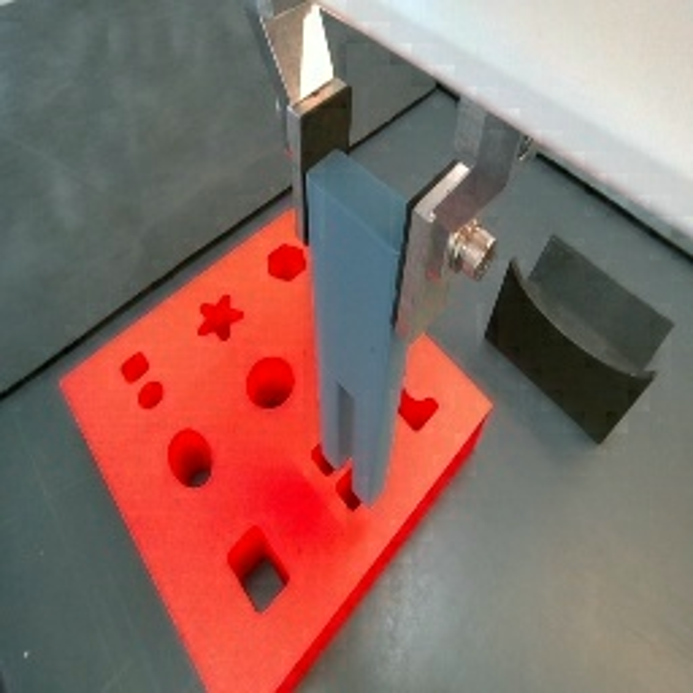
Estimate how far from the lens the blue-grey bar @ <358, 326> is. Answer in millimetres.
152
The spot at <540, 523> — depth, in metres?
0.318
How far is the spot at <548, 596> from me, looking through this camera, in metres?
0.294
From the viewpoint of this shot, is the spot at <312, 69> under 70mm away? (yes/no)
No
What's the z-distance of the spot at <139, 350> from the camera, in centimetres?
32.5
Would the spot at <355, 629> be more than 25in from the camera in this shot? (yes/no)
No
